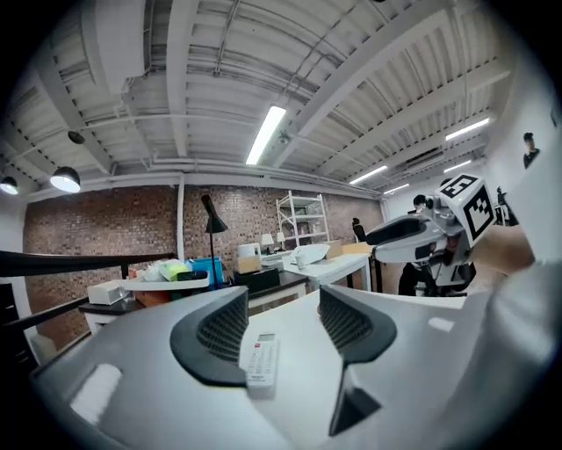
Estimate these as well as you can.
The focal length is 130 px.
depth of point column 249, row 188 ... 3.0 m
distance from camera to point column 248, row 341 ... 0.2 m
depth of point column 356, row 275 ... 2.5 m
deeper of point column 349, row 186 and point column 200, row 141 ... point column 349, row 186
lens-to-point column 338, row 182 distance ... 4.0 m
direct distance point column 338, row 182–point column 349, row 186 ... 0.8 m
